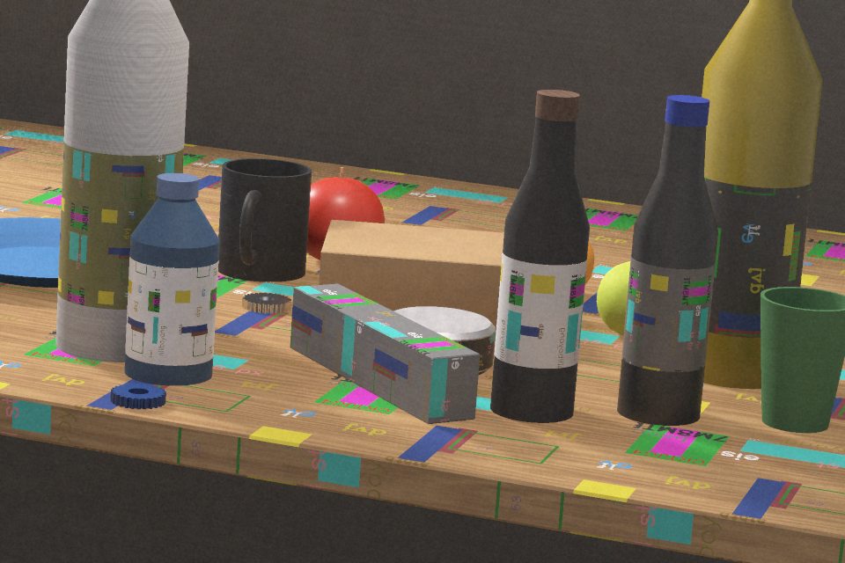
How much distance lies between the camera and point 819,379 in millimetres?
1924

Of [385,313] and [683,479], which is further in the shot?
[385,313]

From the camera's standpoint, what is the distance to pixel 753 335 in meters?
2.030

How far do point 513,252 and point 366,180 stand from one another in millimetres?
802

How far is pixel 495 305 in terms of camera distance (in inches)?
84.06

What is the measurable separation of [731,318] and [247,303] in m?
0.394

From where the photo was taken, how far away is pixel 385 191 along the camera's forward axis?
104.03 inches

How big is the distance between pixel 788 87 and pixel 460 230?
0.359 meters

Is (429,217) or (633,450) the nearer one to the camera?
(633,450)

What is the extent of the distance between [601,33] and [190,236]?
2.690 ft

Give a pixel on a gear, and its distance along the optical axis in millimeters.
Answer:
[266,303], 2159 millimeters

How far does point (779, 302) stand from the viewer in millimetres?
1964

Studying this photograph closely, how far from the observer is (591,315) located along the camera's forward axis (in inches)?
87.57

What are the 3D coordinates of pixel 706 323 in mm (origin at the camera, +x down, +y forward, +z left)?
(30, 1928, -202)

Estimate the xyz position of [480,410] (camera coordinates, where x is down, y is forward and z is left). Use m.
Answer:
(0.092, 1.935, -0.041)

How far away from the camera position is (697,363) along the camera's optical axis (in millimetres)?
1929

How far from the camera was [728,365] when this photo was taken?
6.681ft

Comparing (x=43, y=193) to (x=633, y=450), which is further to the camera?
(x=43, y=193)
